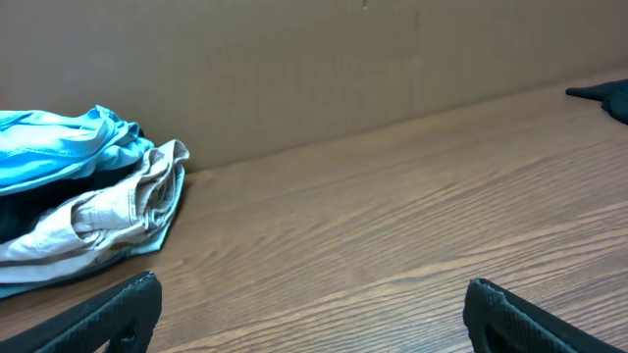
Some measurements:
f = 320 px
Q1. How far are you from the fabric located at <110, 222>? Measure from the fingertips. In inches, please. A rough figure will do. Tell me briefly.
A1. The gap is 13 in.

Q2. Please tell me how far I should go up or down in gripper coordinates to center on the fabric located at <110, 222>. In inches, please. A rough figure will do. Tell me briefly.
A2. It's 5 in down.

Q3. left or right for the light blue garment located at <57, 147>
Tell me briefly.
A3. From what I can see, left.

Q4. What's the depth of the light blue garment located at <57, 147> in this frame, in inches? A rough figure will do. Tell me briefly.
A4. About 13 in from the camera.

